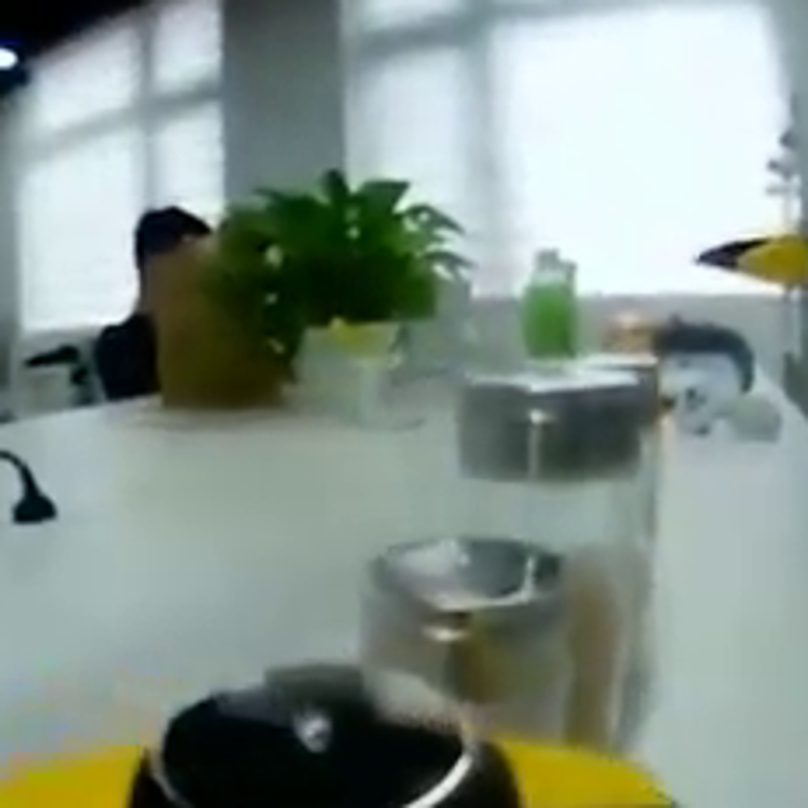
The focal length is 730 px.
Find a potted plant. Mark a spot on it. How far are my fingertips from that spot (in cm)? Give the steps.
Where the fingertips would meet: pixel (313, 707), depth ≈ 12.4 cm
Potted plant: pixel (327, 264), depth ≈ 101.4 cm
Forward = object depth - fingertip depth = 101.4 - 12.4 = 89.0 cm
Right of the fingertips ≈ 0.1 cm
Down from the fingertips ≈ -27.8 cm
Straight-line distance = √(forward² + right² + down²) = √(89.0² + 0.1² + (-27.8)²) = 93.2 cm
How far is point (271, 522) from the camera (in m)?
0.506
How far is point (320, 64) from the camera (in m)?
2.847
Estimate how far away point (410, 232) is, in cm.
102.8
